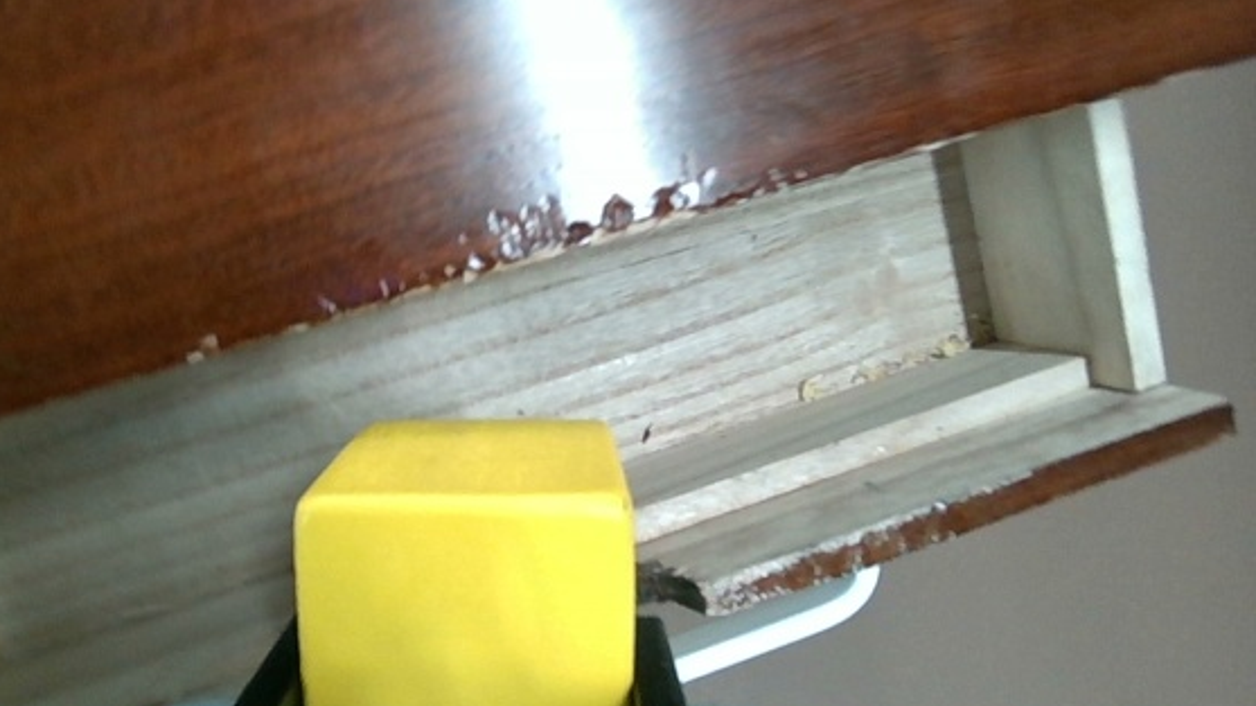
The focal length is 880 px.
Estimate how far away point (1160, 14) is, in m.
0.17
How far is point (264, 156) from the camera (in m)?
0.15
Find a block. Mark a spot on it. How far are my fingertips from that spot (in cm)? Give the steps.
Where the fingertips would meet: pixel (482, 664), depth ≈ 16.4 cm
Block: pixel (463, 610), depth ≈ 13.3 cm
Forward = object depth - fingertip depth = 13.3 - 16.4 = -3.1 cm
Right of the fingertips ≈ -0.1 cm
Down from the fingertips ≈ -2.0 cm
Straight-line distance = √(forward² + right² + down²) = √((-3.1)² + (-0.1)² + (-2.0)²) = 3.7 cm
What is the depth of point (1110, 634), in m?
0.41
